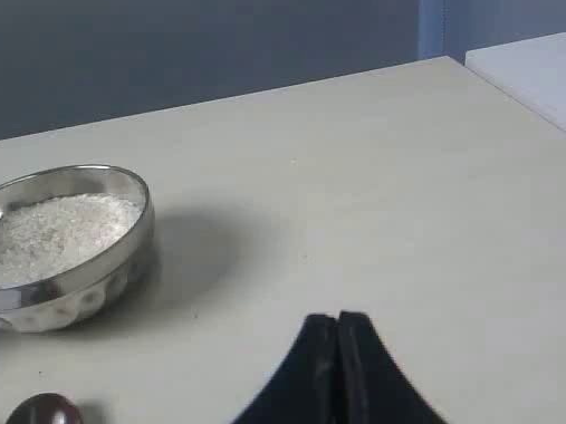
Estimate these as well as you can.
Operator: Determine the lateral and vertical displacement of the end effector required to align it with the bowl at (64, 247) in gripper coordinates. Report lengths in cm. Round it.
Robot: 19 centimeters left, 9 centimeters down.
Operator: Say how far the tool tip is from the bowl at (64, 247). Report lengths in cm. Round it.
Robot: 34 centimeters.
